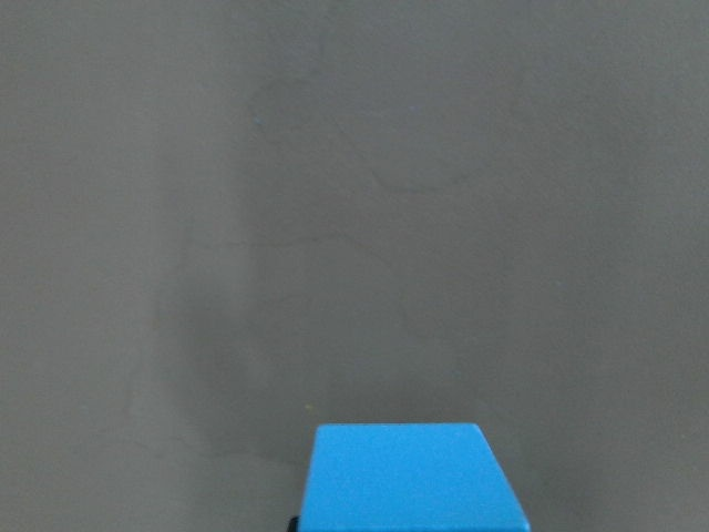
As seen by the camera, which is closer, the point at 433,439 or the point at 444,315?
the point at 433,439

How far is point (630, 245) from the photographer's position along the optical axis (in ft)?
0.549

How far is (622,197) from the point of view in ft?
0.542

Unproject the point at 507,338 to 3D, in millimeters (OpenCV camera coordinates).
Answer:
(52, 25, 172)

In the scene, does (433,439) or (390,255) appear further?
(390,255)

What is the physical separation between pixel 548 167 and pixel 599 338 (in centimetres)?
6.0

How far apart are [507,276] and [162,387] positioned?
12.5cm

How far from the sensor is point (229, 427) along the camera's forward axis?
179 millimetres

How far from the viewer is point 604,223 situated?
0.167 meters

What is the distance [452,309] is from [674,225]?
0.251ft

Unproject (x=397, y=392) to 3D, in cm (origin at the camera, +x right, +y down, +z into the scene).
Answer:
(1.5, 4.4, 17.6)

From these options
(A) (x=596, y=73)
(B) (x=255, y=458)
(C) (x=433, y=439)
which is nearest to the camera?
(C) (x=433, y=439)

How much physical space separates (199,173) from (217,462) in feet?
0.332

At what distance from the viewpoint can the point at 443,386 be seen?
0.574 feet

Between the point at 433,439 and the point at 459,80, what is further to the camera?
the point at 459,80

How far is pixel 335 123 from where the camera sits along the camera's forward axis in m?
0.165

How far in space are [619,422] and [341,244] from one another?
0.113 meters

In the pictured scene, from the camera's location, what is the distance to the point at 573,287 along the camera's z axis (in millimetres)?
170

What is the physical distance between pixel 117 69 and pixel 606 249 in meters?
0.169

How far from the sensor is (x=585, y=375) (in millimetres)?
173

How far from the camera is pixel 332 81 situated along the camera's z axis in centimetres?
16.3

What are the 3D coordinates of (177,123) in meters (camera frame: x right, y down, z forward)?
(-0.058, -0.046, 0.166)

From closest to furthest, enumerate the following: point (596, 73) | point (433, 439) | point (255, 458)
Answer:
point (433, 439)
point (596, 73)
point (255, 458)
